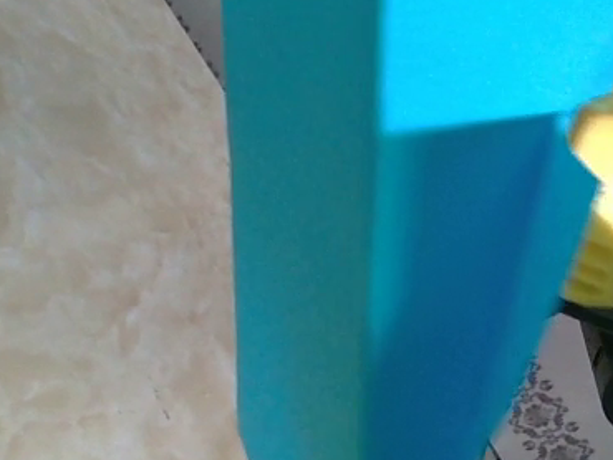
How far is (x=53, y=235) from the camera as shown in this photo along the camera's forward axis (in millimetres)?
408

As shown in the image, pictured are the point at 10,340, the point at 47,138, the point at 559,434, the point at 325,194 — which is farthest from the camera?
the point at 559,434

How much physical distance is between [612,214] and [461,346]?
54mm

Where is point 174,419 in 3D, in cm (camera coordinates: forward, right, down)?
(40.0, -8.0, 11.7)

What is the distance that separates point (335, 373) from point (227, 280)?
435 mm

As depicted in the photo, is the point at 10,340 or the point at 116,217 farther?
the point at 116,217

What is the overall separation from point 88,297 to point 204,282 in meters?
0.110

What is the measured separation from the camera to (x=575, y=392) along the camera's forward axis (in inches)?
27.41

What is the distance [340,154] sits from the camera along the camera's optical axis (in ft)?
0.275

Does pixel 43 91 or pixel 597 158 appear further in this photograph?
pixel 43 91

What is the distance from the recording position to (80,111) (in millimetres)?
491

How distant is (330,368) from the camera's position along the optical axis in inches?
3.69

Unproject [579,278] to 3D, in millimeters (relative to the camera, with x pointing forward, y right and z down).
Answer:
(149, 65, 12)

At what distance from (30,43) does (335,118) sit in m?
0.465

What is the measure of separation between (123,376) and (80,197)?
126 millimetres

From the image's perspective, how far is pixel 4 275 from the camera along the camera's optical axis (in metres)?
0.365

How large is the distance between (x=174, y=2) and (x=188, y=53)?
0.094 meters

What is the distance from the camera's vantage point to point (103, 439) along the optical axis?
0.354 metres

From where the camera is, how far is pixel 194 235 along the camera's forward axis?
20.46 inches

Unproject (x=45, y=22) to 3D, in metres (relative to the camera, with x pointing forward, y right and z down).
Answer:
(0.518, -0.193, -0.154)

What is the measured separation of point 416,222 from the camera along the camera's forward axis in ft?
0.271

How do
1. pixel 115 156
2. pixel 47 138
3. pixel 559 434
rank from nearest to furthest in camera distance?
1. pixel 47 138
2. pixel 115 156
3. pixel 559 434

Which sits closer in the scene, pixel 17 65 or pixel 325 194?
pixel 325 194
